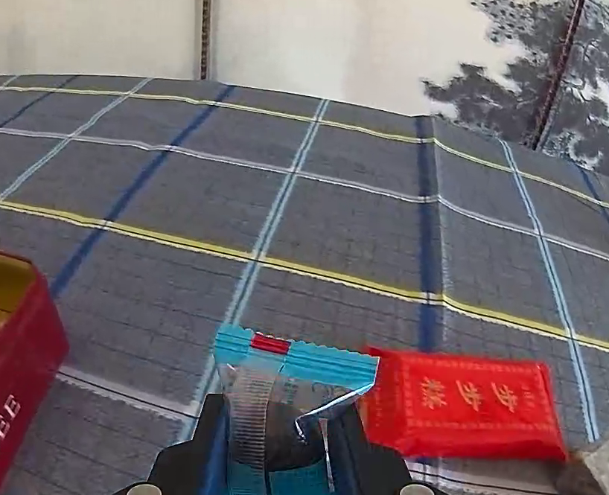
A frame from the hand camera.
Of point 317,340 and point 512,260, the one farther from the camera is point 512,260.
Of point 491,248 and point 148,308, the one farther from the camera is point 491,248.
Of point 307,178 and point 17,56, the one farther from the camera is point 17,56.
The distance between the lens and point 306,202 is 32.8 cm.
